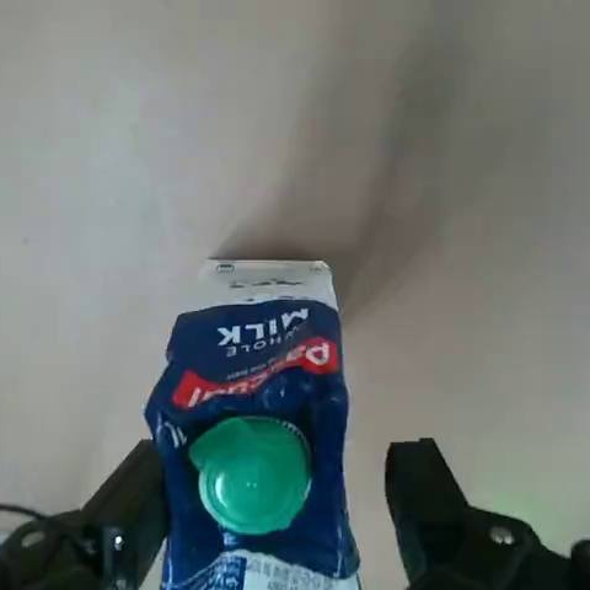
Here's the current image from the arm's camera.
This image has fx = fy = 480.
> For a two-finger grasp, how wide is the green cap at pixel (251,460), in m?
It's about 0.030 m across.
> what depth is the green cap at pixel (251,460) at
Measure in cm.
Roughly 13.1 cm from the viewpoint.
